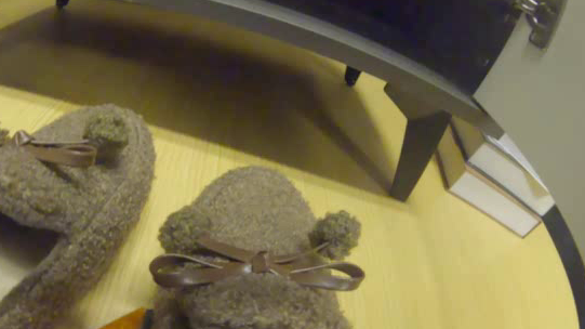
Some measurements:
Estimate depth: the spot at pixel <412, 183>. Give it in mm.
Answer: 321 mm
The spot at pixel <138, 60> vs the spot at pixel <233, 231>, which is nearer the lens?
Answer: The spot at pixel <233, 231>
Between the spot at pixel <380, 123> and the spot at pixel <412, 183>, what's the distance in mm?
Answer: 159 mm
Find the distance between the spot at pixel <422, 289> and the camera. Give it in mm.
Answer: 249 mm
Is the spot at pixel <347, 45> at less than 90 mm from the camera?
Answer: No
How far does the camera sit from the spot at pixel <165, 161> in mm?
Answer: 233 mm
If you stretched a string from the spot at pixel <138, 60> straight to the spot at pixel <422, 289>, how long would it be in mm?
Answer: 371 mm
